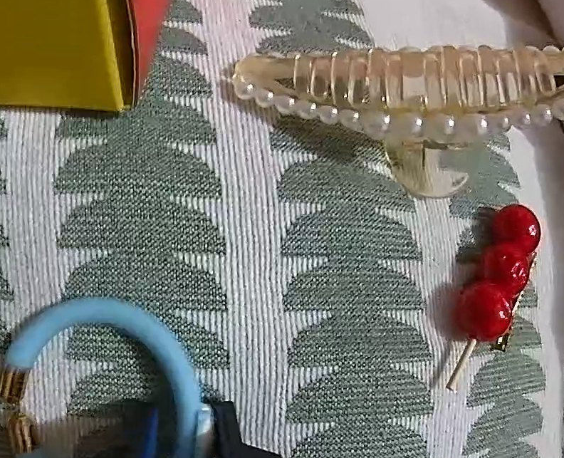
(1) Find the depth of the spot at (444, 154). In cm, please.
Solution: 15 centimeters
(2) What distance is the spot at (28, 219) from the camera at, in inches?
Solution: 4 inches
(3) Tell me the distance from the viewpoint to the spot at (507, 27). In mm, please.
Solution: 204 millimeters
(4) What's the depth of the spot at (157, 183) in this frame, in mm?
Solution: 120 millimeters
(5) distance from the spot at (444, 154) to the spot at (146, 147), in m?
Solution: 0.10 meters
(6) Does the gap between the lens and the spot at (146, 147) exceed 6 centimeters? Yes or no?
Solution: yes
